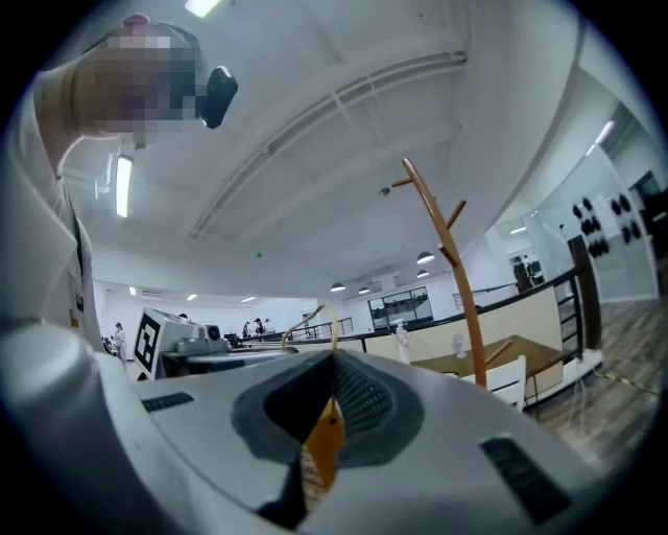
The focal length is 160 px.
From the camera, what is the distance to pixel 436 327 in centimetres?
111.1

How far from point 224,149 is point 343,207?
2640mm

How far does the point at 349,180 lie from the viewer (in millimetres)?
2810

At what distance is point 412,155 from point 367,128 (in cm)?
107.1

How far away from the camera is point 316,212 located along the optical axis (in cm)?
358.7

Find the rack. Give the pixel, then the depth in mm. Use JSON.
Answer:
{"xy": [459, 284], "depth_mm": 362}

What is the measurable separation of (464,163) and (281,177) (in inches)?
132.75

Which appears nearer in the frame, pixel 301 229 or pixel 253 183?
pixel 253 183

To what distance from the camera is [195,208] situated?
7.497 feet

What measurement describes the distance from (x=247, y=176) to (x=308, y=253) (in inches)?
134.12

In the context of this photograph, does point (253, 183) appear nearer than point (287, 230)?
Yes

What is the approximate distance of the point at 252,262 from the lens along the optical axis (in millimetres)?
4083

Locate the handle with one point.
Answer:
(325, 444)

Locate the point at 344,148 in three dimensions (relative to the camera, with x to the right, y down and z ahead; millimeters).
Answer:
(156, -1962, 2180)

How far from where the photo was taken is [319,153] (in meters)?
2.19

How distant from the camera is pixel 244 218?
3238 millimetres

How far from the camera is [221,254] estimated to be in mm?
3476

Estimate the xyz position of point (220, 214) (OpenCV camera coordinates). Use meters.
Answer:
(-2.469, -1.198, 2.862)

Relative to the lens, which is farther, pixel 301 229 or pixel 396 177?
pixel 301 229
